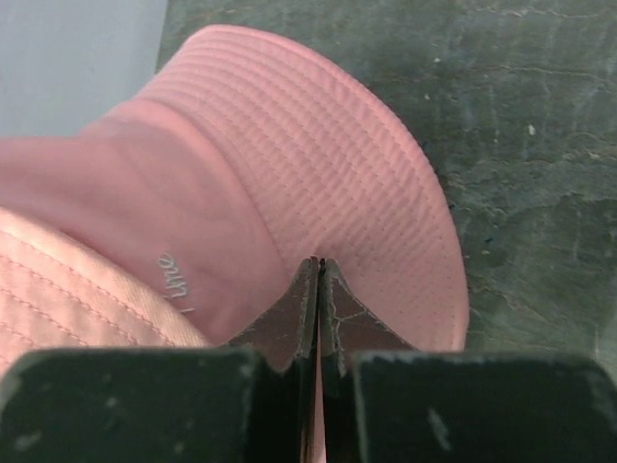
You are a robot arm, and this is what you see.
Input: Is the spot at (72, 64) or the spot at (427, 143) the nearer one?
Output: spot at (427, 143)
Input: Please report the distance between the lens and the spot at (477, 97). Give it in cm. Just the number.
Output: 25.6
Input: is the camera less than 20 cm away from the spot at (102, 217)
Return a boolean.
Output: True
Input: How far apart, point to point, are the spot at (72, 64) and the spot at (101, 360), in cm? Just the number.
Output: 62.6
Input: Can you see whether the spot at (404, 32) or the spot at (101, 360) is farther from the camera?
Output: spot at (404, 32)
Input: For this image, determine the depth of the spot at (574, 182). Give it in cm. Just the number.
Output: 21.9
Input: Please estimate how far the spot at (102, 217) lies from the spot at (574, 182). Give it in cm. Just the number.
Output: 22.4
